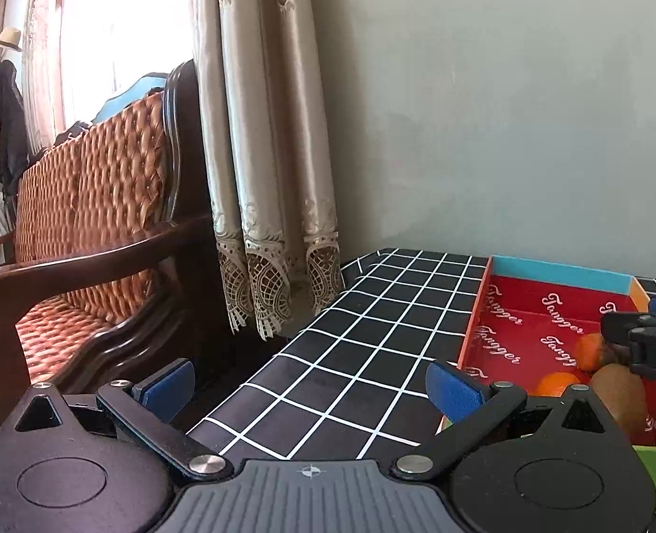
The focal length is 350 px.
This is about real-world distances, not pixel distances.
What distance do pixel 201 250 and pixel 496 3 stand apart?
0.665 meters

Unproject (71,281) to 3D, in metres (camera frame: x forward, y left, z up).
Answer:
(0.390, 0.349, -0.017)

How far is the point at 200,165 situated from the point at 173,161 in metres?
0.056

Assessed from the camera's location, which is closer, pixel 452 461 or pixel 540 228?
pixel 452 461

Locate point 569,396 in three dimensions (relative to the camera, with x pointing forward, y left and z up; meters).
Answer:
(0.078, -0.069, -0.036)

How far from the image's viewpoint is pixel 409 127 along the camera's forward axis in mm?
535

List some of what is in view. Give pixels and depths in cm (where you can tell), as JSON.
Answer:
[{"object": "kiwi", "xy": [618, 396]}, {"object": "wooden bench", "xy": [74, 244]}, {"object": "orange", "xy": [557, 384], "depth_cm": 17.8}, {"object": "box", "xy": [548, 310], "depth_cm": 32.0}]

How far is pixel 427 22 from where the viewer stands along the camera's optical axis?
45.3 centimetres

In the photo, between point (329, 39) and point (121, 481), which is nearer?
point (121, 481)

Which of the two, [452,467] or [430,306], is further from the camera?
[430,306]

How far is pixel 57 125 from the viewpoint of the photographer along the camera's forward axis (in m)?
1.222

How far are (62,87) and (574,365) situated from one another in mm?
2009

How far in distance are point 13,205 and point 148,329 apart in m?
1.560

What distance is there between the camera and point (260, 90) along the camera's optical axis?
487 mm

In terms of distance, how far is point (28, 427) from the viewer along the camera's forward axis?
2.32 inches

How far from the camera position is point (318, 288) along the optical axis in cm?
61.1

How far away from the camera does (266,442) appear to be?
0.688 ft

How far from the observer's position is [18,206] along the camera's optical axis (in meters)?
1.266
